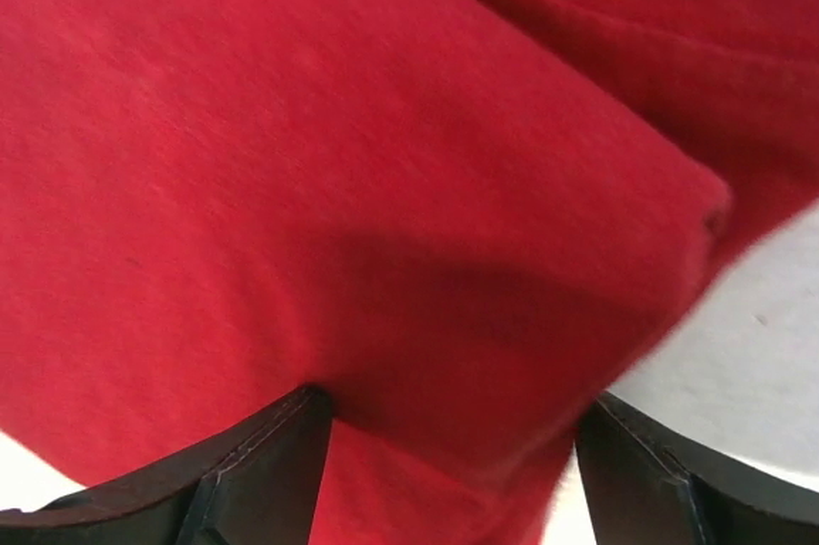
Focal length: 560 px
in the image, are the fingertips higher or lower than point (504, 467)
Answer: higher
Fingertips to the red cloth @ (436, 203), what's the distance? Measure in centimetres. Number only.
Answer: 5.5
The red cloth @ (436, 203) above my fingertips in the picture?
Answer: yes
